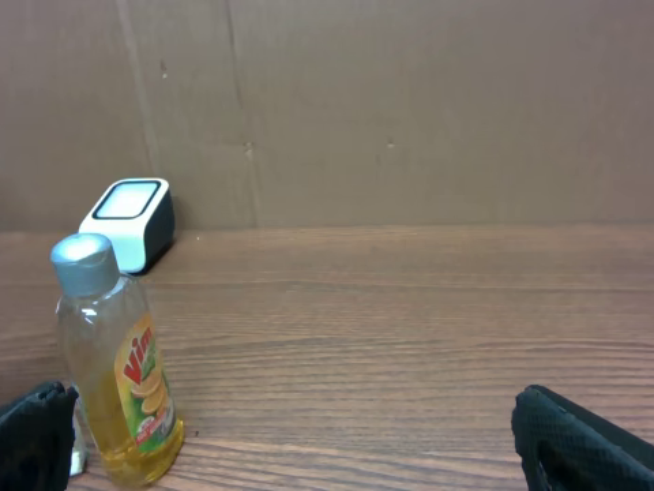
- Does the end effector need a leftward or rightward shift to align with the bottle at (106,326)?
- Left.
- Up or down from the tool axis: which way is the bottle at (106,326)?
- Down.
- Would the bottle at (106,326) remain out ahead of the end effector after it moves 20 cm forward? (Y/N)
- N.
